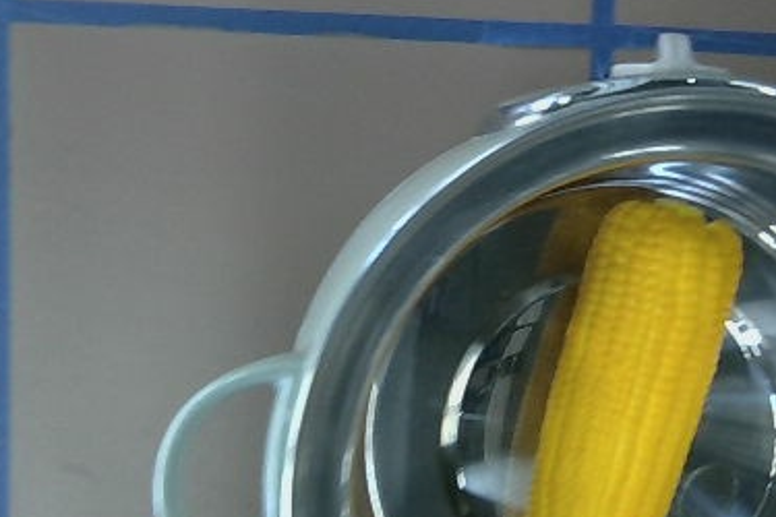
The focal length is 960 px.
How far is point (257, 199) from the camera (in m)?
0.388
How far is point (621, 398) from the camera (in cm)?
30.9
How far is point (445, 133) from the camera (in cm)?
39.5
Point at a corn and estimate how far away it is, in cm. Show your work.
Location: (636, 362)
Opposite edges: (540, 437), (680, 476)
Size in the image = sqrt((680 - 540)^2 + (476 - 437)^2) = 145 px
True size ≈ 4.8 cm
Depth = focal length * true size / size in the image = 960 * 4.8 / 145 = 31.8 cm
